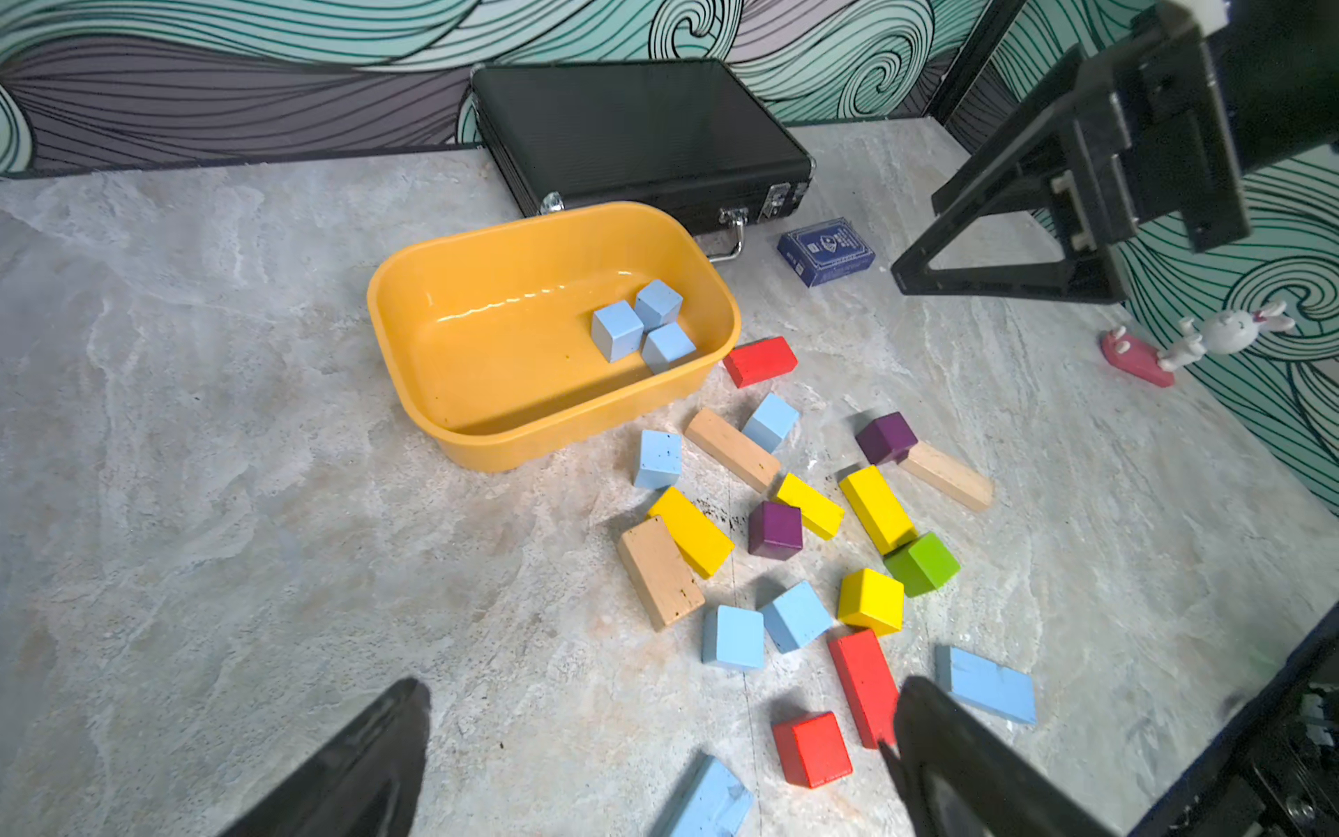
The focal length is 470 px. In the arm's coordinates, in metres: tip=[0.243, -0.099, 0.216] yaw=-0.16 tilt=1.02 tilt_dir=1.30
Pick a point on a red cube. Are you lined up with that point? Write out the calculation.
Red cube: at (816, 762)
Where the gripper would land, going straight down: (595, 716)
Offset right in the image ≈ 0.122 m
Offset up in the image ≈ -0.021 m
Image right, in the arm's axes = (cos(yaw), sin(yaw)) = (cos(-0.16), sin(-0.16)) = (0.987, -0.159)
Image up, in the arm's axes = (-sin(yaw), cos(yaw)) = (0.159, 0.987)
Move = offset right × image right + offset up × image up = 0.122 × (0.987, -0.159) + (-0.021) × (0.159, 0.987) = (0.117, -0.040) m
Target = tip + move = (0.243, -0.099) + (0.117, -0.040) = (0.360, -0.139) m
Length of the move = √(0.117² + (-0.040)²) = 0.124 m
Lined up (within 0.02 m)? 0.124 ≥ 0.02, so no
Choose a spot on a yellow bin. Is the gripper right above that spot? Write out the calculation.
Yellow bin: at (481, 303)
Where the gripper would land, going straight down: (595, 716)
Offset right in the image ≈ -0.113 m
Offset up in the image ≈ 0.274 m
Image right, in the arm's axes = (cos(yaw), sin(yaw)) = (cos(-0.16), sin(-0.16)) = (0.987, -0.159)
Image up, in the arm's axes = (-sin(yaw), cos(yaw)) = (0.159, 0.987)
Move = offset right × image right + offset up × image up = -0.113 × (0.987, -0.159) + 0.274 × (0.159, 0.987) = (-0.068, 0.288) m
Target = tip + move = (0.243, -0.099) + (-0.068, 0.288) = (0.175, 0.189) m
Length of the move = √((-0.068)² + 0.288²) = 0.296 m
Lined up (within 0.02 m)? 0.296 ≥ 0.02, so no
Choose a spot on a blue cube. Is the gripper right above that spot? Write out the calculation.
Blue cube: at (732, 632)
Where the gripper would land, going straight down: (595, 716)
Offset right in the image ≈ 0.077 m
Offset up in the image ≈ 0.041 m
Image right, in the arm's axes = (cos(yaw), sin(yaw)) = (cos(-0.16), sin(-0.16)) = (0.987, -0.159)
Image up, in the arm's axes = (-sin(yaw), cos(yaw)) = (0.159, 0.987)
Move = offset right × image right + offset up × image up = 0.077 × (0.987, -0.159) + 0.041 × (0.159, 0.987) = (0.083, 0.028) m
Target = tip + move = (0.243, -0.099) + (0.083, 0.028) = (0.326, -0.071) m
Length of the move = √(0.083² + 0.028²) = 0.088 m
Lined up (within 0.02 m)? 0.088 ≥ 0.02, so no
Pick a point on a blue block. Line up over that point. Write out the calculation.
Blue block: at (983, 684)
Where the gripper would land, going straight down: (595, 716)
Offset right in the image ≈ 0.258 m
Offset up in the image ≈ 0.017 m
Image right, in the arm's axes = (cos(yaw), sin(yaw)) = (cos(-0.16), sin(-0.16)) = (0.987, -0.159)
Image up, in the arm's axes = (-sin(yaw), cos(yaw)) = (0.159, 0.987)
Move = offset right × image right + offset up × image up = 0.258 × (0.987, -0.159) + 0.017 × (0.159, 0.987) = (0.257, -0.024) m
Target = tip + move = (0.243, -0.099) + (0.257, -0.024) = (0.500, -0.123) m
Length of the move = √(0.257² + (-0.024)²) = 0.258 m
Lined up before moving (within 0.02 m)? 0.258 ≥ 0.02, so no
